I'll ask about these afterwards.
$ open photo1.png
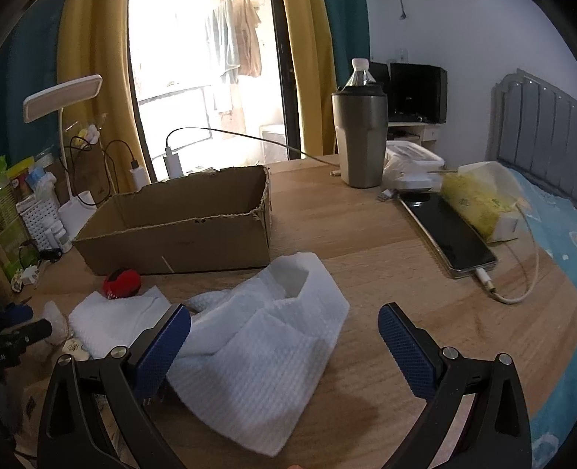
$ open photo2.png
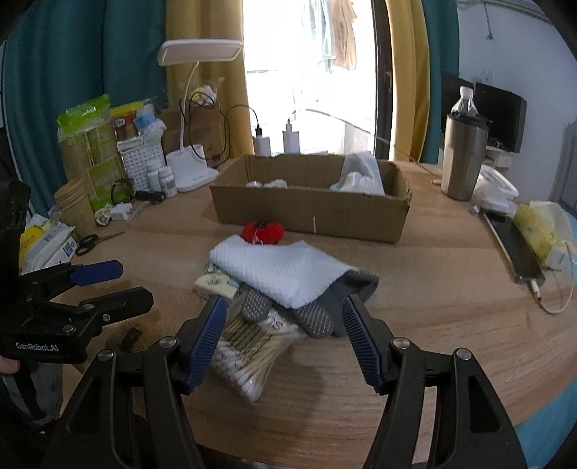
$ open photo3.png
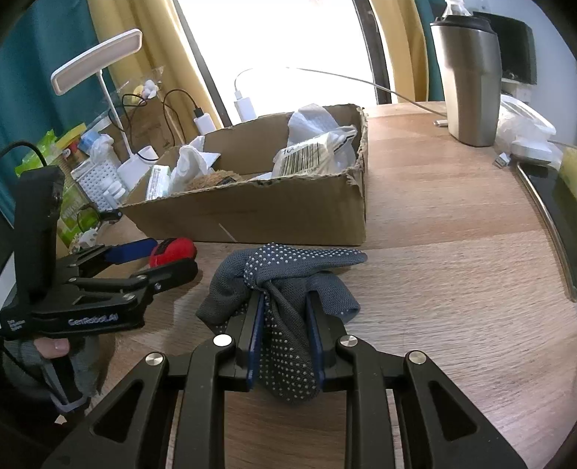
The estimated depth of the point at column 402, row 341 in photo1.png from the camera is 7.9 cm.
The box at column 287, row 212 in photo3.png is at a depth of 14.8 cm.
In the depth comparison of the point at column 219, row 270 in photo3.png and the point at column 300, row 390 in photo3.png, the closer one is the point at column 300, row 390 in photo3.png.
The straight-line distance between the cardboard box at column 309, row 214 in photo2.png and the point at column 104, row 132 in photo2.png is 46.1 cm.
